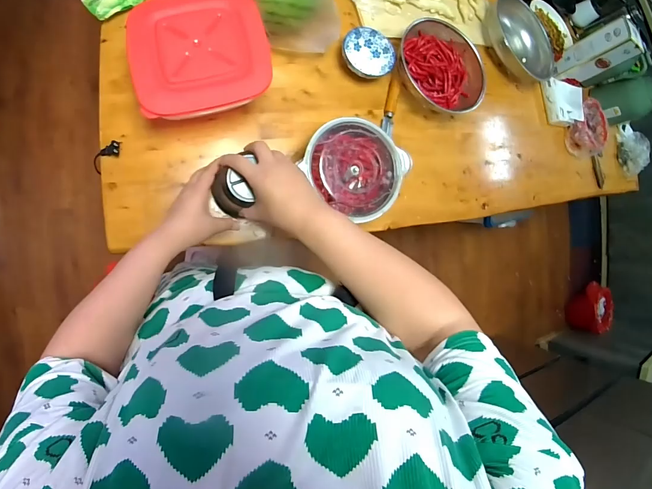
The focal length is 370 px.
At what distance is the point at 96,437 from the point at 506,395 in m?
0.322

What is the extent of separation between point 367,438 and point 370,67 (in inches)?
27.14

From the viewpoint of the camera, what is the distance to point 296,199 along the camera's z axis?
469mm

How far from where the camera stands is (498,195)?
84.0cm

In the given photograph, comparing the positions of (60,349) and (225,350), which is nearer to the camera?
(225,350)

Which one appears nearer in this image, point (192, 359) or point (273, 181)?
point (192, 359)

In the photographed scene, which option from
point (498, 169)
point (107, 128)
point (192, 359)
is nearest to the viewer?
point (192, 359)

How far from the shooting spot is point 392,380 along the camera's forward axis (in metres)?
0.264

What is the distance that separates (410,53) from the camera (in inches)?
28.39

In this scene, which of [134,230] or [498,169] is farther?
[498,169]

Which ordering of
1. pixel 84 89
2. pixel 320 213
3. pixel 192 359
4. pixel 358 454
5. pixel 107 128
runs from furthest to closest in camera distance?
pixel 84 89, pixel 107 128, pixel 320 213, pixel 192 359, pixel 358 454

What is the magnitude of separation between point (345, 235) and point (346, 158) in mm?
220

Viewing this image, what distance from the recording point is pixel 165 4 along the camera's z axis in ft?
1.526

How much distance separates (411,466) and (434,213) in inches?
25.00

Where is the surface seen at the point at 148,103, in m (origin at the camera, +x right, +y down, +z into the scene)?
(-0.264, -0.214, 0.485)

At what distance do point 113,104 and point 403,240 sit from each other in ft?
4.487

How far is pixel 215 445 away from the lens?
0.188 m

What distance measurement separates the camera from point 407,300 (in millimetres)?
405

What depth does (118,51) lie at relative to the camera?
1.866 feet

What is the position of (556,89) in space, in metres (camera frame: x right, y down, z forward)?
(0.677, -0.406, 0.834)

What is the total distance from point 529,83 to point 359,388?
100.0cm

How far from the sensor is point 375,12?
0.695 meters

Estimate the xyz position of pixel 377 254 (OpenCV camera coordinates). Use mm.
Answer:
(62, 12, 436)
